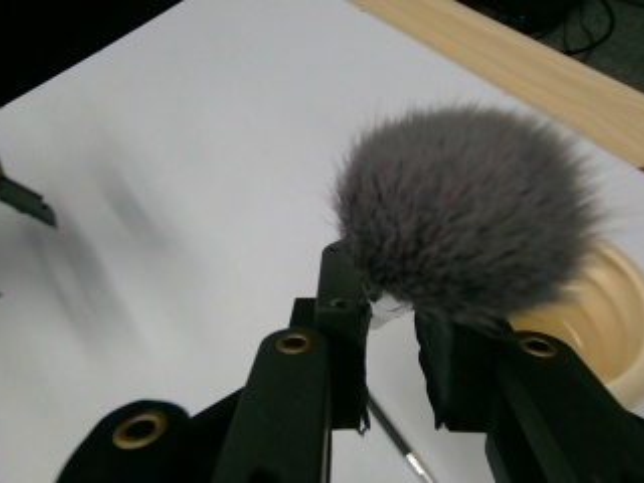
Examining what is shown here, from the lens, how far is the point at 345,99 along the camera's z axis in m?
0.425

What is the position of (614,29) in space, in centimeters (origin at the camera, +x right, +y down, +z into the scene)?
(83.1, -60.3, 118.8)

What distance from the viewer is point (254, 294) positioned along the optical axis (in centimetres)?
34.4

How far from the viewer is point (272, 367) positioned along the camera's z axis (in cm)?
6.4

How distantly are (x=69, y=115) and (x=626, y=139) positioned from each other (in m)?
0.567

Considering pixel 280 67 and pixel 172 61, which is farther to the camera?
pixel 172 61

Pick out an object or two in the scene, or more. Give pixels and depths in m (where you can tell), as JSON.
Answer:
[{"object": "brush", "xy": [467, 206]}, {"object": "pencil", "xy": [393, 431], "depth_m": 0.273}, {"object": "pot", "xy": [614, 323], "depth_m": 0.216}]

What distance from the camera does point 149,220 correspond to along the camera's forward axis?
40.4 centimetres

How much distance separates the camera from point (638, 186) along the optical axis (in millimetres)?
319

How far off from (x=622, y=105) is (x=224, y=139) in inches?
14.75

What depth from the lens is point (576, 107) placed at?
0.393 meters

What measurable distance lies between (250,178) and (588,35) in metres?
1.261

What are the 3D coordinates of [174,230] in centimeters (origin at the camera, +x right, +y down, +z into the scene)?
(-13.0, -1.0, 39.3)

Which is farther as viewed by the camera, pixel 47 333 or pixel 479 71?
pixel 479 71

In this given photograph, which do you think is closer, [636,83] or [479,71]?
[479,71]

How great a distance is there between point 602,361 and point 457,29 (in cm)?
39.5

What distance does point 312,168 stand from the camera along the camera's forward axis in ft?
1.286

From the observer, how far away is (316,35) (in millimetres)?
481
